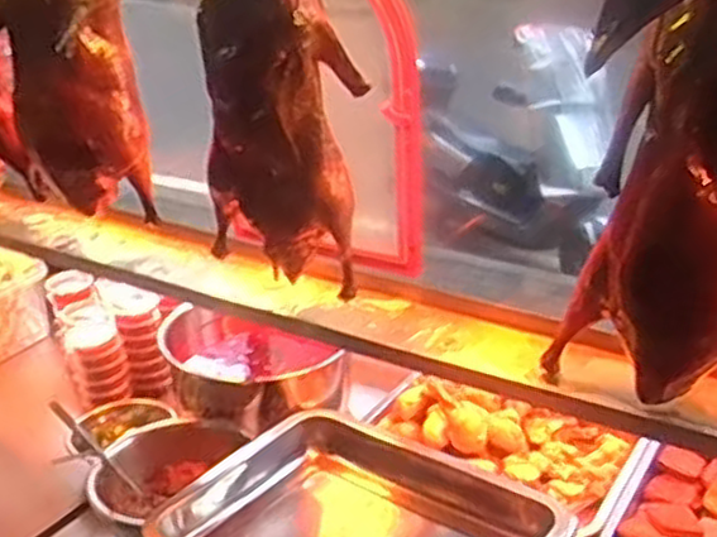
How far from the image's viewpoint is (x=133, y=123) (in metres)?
0.983

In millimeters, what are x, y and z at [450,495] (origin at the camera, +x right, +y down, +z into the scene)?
(101, 249, 949)

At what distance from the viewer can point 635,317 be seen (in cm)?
67.6

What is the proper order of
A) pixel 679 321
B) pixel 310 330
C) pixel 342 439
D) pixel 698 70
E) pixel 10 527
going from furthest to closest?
pixel 10 527, pixel 342 439, pixel 310 330, pixel 679 321, pixel 698 70

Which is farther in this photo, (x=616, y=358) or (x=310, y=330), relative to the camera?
(x=310, y=330)

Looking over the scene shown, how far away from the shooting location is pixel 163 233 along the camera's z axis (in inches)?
42.62

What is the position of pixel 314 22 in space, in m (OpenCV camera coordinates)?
(-0.035, -0.208, 0.769)

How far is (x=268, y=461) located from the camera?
105.9 centimetres

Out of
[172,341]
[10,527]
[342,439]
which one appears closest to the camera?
[342,439]

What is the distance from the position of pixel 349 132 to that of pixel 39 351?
663mm

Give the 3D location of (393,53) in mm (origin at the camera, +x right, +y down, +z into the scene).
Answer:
(49, -283, 1186)

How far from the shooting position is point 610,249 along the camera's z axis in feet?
2.274

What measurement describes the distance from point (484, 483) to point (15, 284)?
3.063ft

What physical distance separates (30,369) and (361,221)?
62.9 cm

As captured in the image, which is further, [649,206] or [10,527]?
[10,527]

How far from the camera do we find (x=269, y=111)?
79.7 centimetres

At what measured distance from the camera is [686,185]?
60.9cm

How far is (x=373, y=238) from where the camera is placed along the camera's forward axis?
1575mm

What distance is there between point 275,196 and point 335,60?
0.454 ft

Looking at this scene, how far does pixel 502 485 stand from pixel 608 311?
0.287 metres

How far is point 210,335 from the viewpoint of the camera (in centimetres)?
128.1

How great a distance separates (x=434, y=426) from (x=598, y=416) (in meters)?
0.469
